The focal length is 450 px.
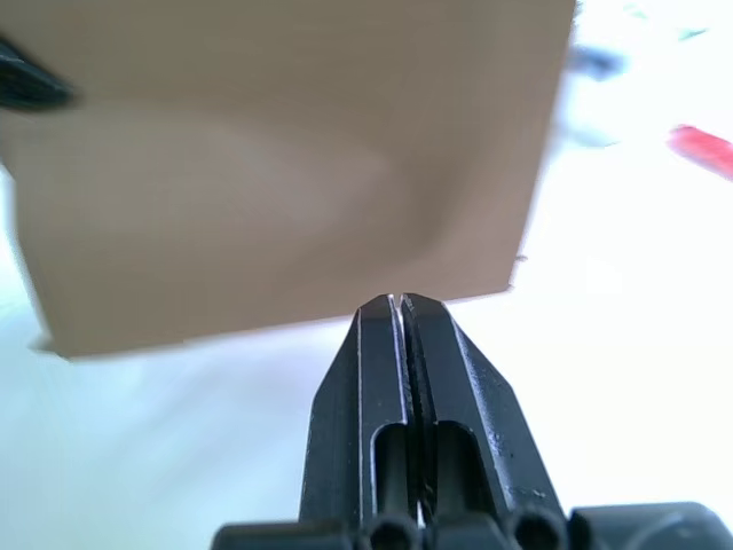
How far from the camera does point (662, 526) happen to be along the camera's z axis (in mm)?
50

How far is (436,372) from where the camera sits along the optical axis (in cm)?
6.8

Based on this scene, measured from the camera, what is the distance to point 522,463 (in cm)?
5.8

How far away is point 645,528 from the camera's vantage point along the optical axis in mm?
50

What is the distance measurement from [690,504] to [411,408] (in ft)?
0.113

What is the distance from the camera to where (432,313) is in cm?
8.0

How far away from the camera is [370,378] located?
6.8 cm

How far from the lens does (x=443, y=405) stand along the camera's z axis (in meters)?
0.063

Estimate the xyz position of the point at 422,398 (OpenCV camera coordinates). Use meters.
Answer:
(0.009, 0.018, 0.067)

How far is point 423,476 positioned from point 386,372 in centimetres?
1.5

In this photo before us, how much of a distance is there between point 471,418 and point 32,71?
0.135m

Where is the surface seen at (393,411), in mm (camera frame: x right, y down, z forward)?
(5, 19, 63)

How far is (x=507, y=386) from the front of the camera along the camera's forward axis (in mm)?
67

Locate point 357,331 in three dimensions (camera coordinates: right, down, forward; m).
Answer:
(0.000, 0.010, 0.077)

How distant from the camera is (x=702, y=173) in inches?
13.16
